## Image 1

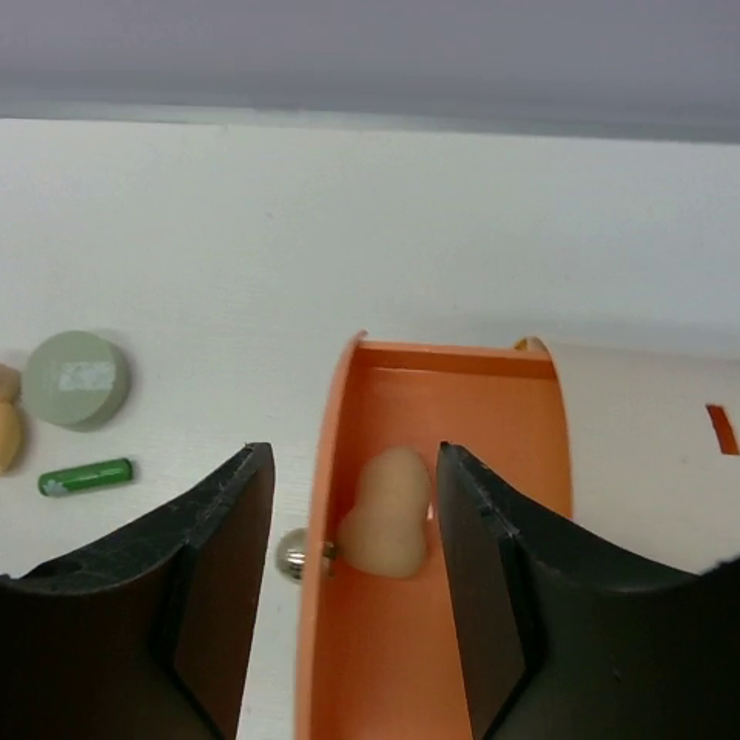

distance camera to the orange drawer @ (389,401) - 29 centimeters
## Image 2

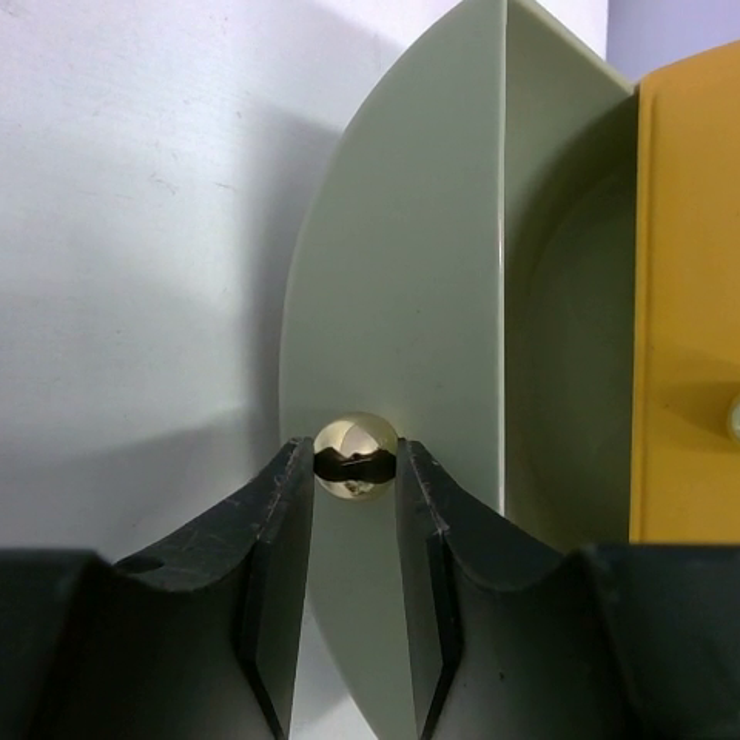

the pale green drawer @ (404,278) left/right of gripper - Right
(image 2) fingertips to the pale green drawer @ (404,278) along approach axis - 3 centimeters
